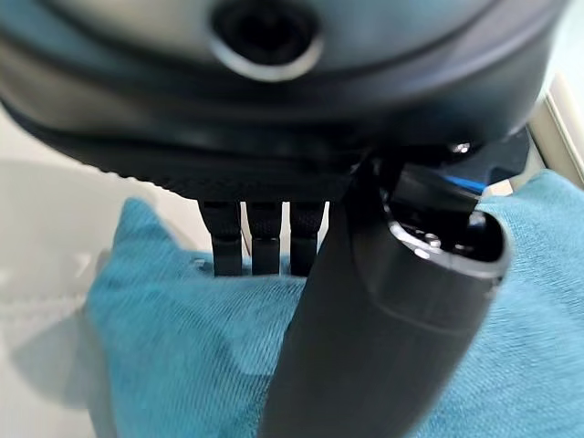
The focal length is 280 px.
Q: Please compare the spot at pixel (294, 324) and the spot at pixel (227, 172) and say which is nearer to the camera.
A: spot at pixel (227, 172)
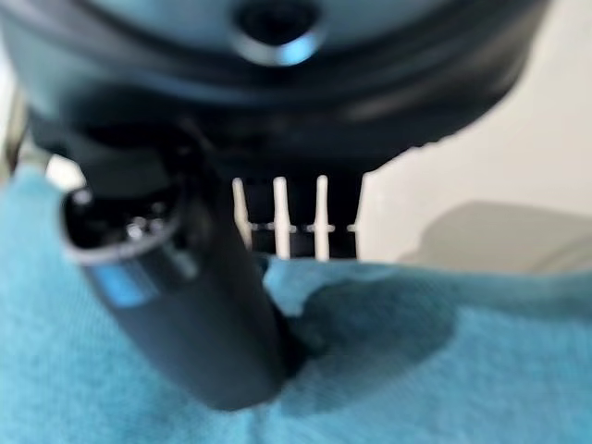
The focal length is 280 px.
Q: Please compare the spot at pixel (183, 331) and the spot at pixel (421, 289) and say which is nearer to the camera.
A: spot at pixel (183, 331)
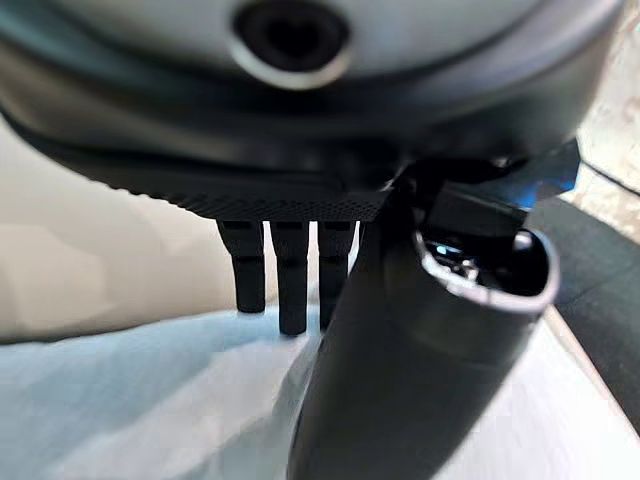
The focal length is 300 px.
Q: Please compare the spot at pixel (513, 362) and the spot at pixel (502, 54) and say which is nearer to the camera.
A: spot at pixel (502, 54)
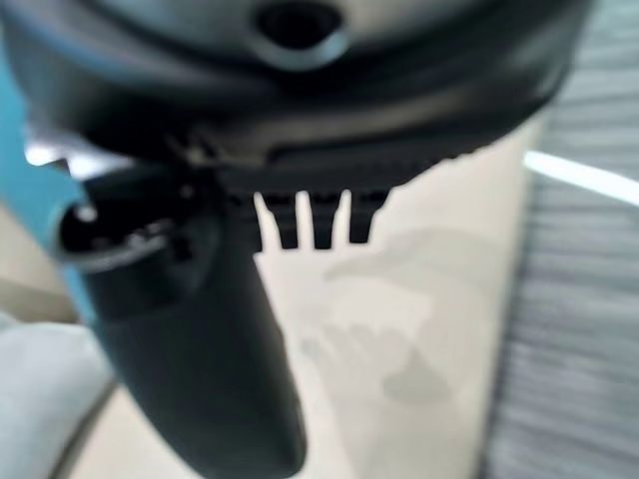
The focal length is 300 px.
Q: Please compare the spot at pixel (349, 389) and the spot at pixel (456, 167) and say which is nearer to the camera.
A: spot at pixel (349, 389)
